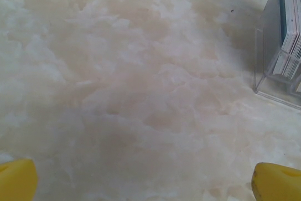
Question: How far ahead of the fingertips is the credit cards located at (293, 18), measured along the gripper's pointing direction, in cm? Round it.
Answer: 12 centimeters.

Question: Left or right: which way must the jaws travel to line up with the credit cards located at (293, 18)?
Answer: Right.

